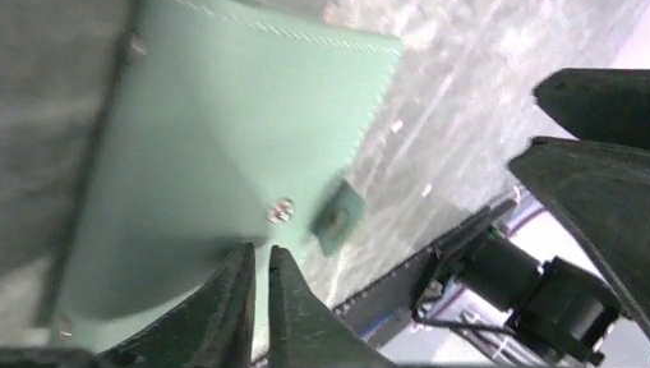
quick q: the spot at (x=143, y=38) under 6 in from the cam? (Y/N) Y.
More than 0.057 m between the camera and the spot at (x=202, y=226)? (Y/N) Y.
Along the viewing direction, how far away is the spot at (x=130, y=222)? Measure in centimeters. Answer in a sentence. The camera is separated from the spot at (x=130, y=222) by 13 cm.
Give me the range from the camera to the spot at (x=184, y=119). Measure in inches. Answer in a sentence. The spot at (x=184, y=119) sits 5 in from the camera.
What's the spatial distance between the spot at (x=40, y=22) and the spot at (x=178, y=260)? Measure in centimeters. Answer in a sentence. The estimated distance from the spot at (x=178, y=260) to the spot at (x=40, y=22) is 6 cm.
